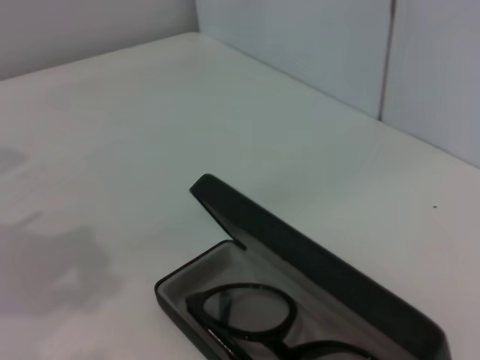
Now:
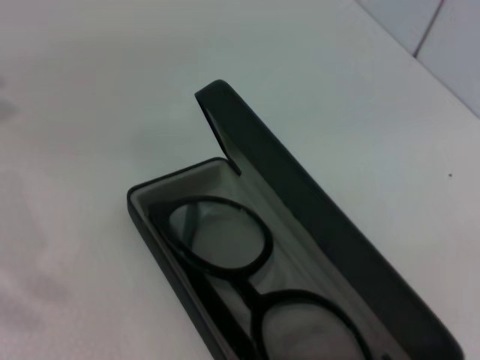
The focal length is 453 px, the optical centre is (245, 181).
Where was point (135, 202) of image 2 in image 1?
[163, 294]
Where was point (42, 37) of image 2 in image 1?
[70, 186]
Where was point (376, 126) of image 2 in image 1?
[359, 183]
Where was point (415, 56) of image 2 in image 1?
[380, 119]
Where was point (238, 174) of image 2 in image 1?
[244, 249]
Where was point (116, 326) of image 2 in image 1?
out of view
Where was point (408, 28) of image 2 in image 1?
[367, 100]
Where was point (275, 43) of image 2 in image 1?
[259, 141]
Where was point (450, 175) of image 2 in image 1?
[434, 206]
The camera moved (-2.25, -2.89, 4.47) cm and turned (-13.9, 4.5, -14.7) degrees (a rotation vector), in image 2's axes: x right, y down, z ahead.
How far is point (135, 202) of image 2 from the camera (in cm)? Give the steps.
Match in image 1: (163, 294)
Lens distortion: small
Corrected for the turn = (163, 294) rotated by (13.9, -4.5, 14.7) degrees = (116, 155)
Parallax in y = 155 − 202 = -47 px
Pixels from centre = 155 − 181 = -26 px
Depth = (focal length × move down − pixels from centre × move ahead) / parallax = (453 × (-2.89) − (-26) × 4.47) / (-47) = (-1309.17 − (-116.22)) / (-47) = -1192.95 / (-47) = 25.4 cm
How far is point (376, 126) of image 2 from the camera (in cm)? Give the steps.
Match in image 1: (359, 183)
Lens distortion: small
Corrected for the turn = (359, 183) rotated by (13.9, -4.5, 14.7) degrees = (334, 98)
Parallax in x = 334 − 376 = -42 px
Pixels from centre = 334 − 245 = 89 px
Depth = (focal length × move right − pixels from centre × move ahead) / parallax = (453 × (-2.25) − 89 × 4.47) / (-42) = (-1019.25 − 397.83) / (-42) = -1417.08 / (-42) = 33.7 cm
